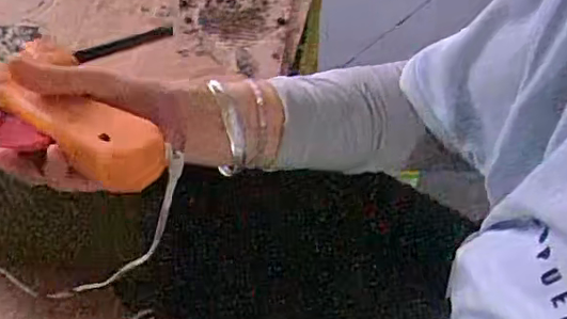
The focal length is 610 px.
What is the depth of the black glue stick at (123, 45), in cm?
48.8
